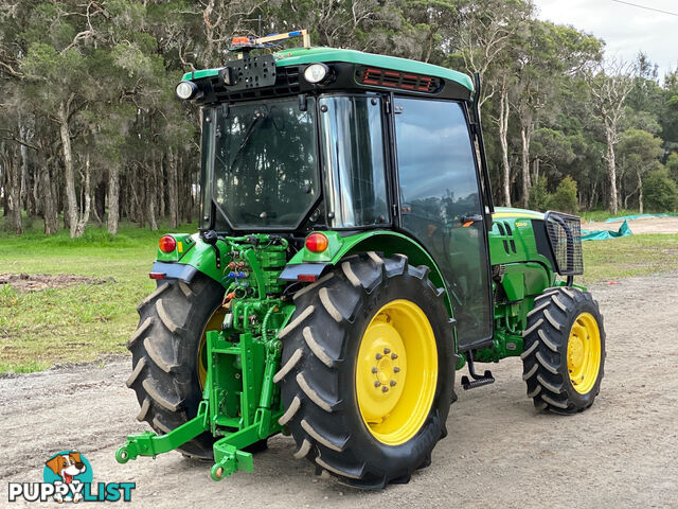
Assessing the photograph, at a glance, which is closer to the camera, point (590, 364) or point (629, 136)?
point (590, 364)

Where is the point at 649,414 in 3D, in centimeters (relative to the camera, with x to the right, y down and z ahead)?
(260, 133, 606)

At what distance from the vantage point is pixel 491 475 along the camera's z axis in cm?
475

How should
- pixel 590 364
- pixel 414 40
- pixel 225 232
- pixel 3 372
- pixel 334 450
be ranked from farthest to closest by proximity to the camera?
pixel 414 40
pixel 3 372
pixel 590 364
pixel 225 232
pixel 334 450

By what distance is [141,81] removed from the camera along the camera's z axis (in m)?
32.2

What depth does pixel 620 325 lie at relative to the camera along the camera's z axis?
10578 millimetres

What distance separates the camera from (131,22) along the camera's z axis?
30750 millimetres

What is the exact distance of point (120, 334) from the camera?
1041cm

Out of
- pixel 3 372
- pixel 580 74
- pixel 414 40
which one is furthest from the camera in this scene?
pixel 580 74

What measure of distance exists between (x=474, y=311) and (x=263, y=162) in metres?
2.03

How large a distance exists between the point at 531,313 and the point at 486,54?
1656 inches

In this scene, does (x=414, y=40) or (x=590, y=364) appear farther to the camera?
(x=414, y=40)

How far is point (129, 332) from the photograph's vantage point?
10508mm

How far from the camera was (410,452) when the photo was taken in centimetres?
462

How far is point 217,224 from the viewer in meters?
5.28

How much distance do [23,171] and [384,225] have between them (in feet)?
183

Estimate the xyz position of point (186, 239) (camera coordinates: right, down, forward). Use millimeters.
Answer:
(-1058, -107, 5047)

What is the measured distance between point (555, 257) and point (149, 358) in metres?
4.20

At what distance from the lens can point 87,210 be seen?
33.7 m

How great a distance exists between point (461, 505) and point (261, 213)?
7.51 feet

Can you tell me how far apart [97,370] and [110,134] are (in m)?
25.9

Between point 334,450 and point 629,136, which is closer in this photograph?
point 334,450

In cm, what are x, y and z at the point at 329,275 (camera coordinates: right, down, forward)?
(-5, 12, 436)
